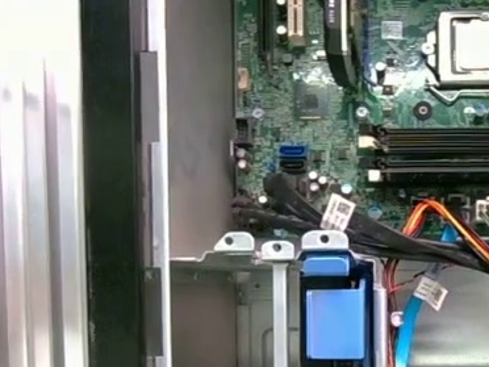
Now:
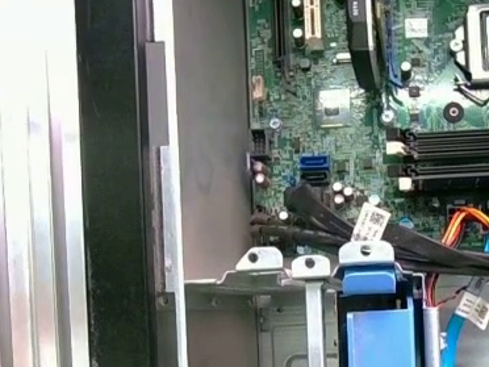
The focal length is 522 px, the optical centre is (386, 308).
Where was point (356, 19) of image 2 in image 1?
[332, 25]
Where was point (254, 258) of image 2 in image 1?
[230, 241]
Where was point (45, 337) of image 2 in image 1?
[38, 303]
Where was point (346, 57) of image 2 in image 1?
[324, 55]
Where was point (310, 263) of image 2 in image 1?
[277, 247]
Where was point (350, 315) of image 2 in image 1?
[309, 292]
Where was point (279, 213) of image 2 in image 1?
[259, 197]
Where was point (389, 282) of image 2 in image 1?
[343, 266]
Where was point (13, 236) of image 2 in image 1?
[9, 207]
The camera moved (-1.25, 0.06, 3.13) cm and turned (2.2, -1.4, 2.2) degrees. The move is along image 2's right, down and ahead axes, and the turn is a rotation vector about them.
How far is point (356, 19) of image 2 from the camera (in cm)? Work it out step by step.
Match in image 1: (332, 25)
Lens distortion: small
With the camera's turn undone = (332, 25) rotated by (-2.2, 1.4, -2.2) degrees = (336, 53)
Parallax in y = 53 - 19 = 34 px
Pixels from centre = 53 - 308 = -255 px
Depth = (focal length × move down - pixels from centre × move ahead) / parallax = (522 × 0.06 - (-255) × 3.13) / 34 = (31.32 - (-798.15)) / 34 = 829.47 / 34 = 24.4 cm
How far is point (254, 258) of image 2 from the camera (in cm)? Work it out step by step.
Match in image 1: (230, 241)
Lens distortion: small
With the camera's turn undone = (230, 241) rotated by (-2.2, 1.4, -2.2) degrees = (242, 267)
Parallax in x = 242 - 254 = -12 px
Pixels from centre = 242 - 386 = -144 px
Depth = (focal length × move right - pixels from centre × move ahead) / parallax = (522 × (-1.25) - (-144) × 3.13) / (-12) = (-652.5 - (-450.72)) / (-12) = -201.78 / (-12) = 16.8 cm
